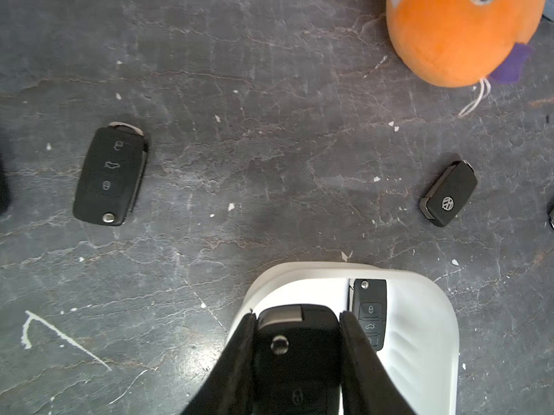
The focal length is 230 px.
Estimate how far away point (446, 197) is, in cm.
22.3
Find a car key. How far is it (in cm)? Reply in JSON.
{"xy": [114, 163], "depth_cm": 16.3}
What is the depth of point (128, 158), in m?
0.166
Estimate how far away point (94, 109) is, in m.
0.174
